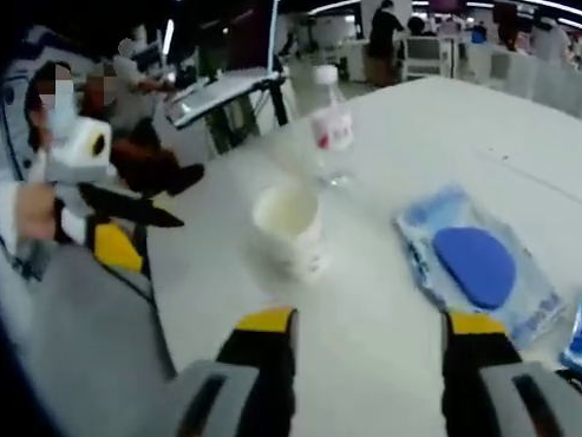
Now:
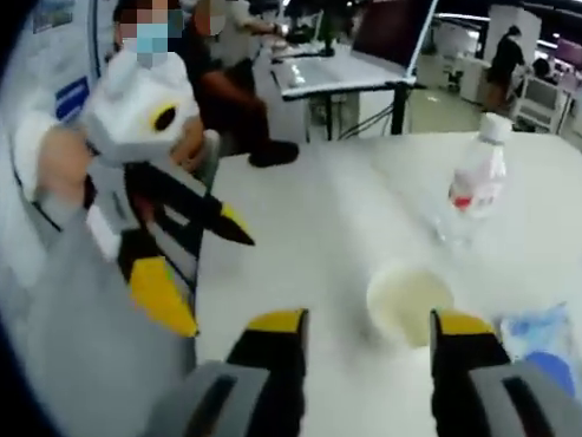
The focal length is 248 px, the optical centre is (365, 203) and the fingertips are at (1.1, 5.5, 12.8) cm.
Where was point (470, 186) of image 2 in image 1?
[323, 126]
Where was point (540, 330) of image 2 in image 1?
[439, 212]
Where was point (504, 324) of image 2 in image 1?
[399, 219]
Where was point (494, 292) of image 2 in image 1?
[385, 203]
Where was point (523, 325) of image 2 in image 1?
[419, 214]
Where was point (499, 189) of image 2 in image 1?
[350, 119]
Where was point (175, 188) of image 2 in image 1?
[116, 199]
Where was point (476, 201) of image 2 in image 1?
[331, 135]
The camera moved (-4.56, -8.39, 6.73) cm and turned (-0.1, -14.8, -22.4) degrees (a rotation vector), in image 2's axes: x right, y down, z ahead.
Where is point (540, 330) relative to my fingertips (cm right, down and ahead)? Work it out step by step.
In image 1: (439, 212)
Lens distortion: too large to triangulate
Depth by eye ~ 20.0 cm
Right of the camera ~ 19.8 cm
Down from the camera ~ 14.4 cm
From the fingertips = (right, down, depth) - fingertips = (19.8, 14.4, 20.0) - (1.1, 5.5, 12.8) = (18.7, 8.9, 7.2) cm
Between the fingers? no
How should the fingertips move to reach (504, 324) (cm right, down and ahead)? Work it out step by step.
In image 1: (399, 219)
Lens distortion: too large to triangulate
Depth by eye ~ 21.5 cm
Right of the camera ~ 15.2 cm
Down from the camera ~ 13.2 cm
From the fingertips = (right, down, depth) - fingertips = (15.2, 13.2, 21.5) - (1.1, 5.5, 12.8) = (14.1, 7.7, 8.7) cm
Between the fingers? no
